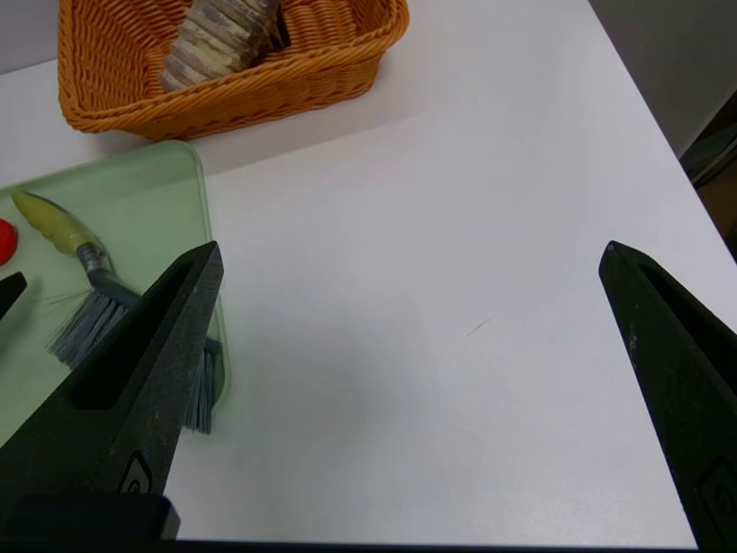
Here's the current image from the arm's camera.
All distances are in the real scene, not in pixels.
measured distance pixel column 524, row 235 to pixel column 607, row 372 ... 0.124 metres
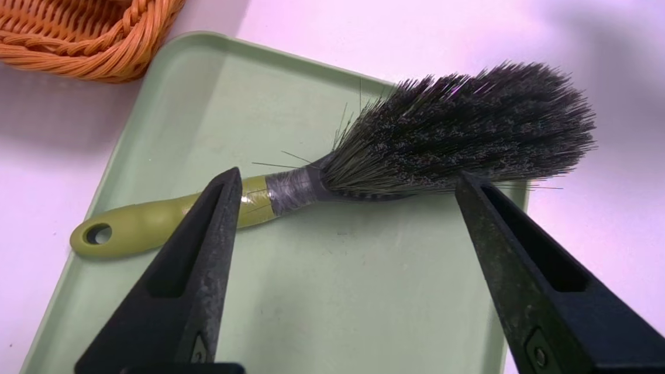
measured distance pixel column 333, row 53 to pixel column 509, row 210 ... 0.210 metres
